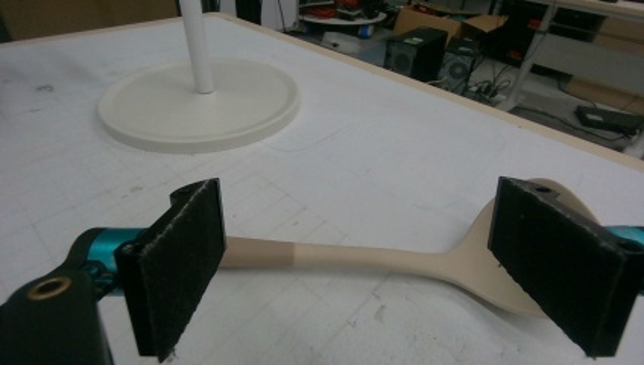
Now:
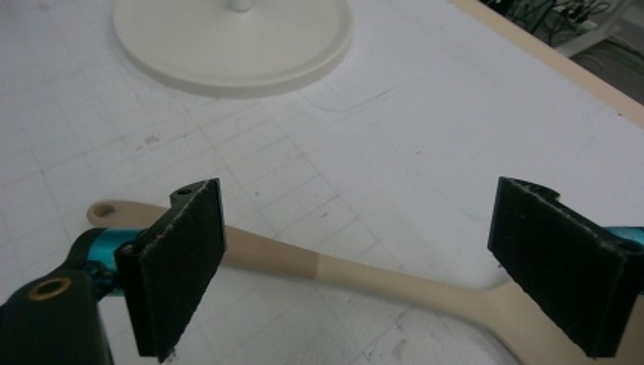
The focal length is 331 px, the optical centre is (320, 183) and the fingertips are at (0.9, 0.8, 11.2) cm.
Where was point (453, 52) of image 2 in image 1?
[383, 103]
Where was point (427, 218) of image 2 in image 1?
[385, 213]
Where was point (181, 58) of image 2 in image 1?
[158, 127]
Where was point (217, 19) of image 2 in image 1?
[188, 100]
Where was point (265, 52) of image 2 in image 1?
[228, 116]
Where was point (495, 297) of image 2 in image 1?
[454, 257]
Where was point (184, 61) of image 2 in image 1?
[161, 129]
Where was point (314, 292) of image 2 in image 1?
[295, 281]
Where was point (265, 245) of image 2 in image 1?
[249, 244]
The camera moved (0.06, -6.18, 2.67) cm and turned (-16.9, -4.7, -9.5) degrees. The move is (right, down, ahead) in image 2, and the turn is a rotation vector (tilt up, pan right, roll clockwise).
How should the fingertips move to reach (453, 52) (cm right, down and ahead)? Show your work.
Match in image 1: (383, 103)
Lens distortion: small
With the camera's turn undone = (383, 103) rotated by (16.9, 4.7, 9.5) degrees = (445, 2)
Disparity in y = 2 − 52 = -50 px
Pixels from centre = 2 − 183 = -181 px
Depth = (focal length × move down − pixels from centre × move ahead) / disparity = (331 × (-6.18) − (-181) × 2.67) / (-50) = (-2045.58 − (-483.27)) / (-50) = -1562.31 / (-50) = 31.2 cm
Right of the camera = (x − centre x) × depth / focal length = (453 − 320) × 31.2 / 331 = 12.5 cm
Down from the camera = (y − centre y) × depth / focal length = (52 − 183) × 31.2 / 331 = -12.3 cm
From the fingertips = (right, down, depth) − fingertips = (12.5, -12.3, 31.2) − (0.9, 0.8, 11.2) = (11.6, -13.1, 20.0) cm
Would the fingertips close on that exact spot? no
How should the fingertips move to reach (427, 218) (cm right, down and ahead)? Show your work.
Match in image 1: (385, 213)
Lens distortion: small
With the camera's turn undone = (385, 213) rotated by (16.9, 4.7, 9.5) degrees = (417, 127)
Disparity in y = 127 − 218 = -91 px
Pixels from centre = 127 − 183 = -56 px
Depth = (focal length × move down − pixels from centre × move ahead) / disparity = (331 × (-6.18) − (-56) × 2.67) / (-91) = (-2045.58 − (-149.52)) / (-91) = -1896.06 / (-91) = 20.8 cm
Right of the camera = (x − centre x) × depth / focal length = (427 − 320) × 20.8 / 331 = 6.7 cm
Down from the camera = (y − centre y) × depth / focal length = (218 − 183) × 20.8 / 331 = 2.2 cm
From the fingertips = (right, down, depth) − fingertips = (6.7, 2.2, 20.8) − (0.9, 0.8, 11.2) = (5.8, 1.4, 9.6) cm
Would the fingertips close on that exact spot? no
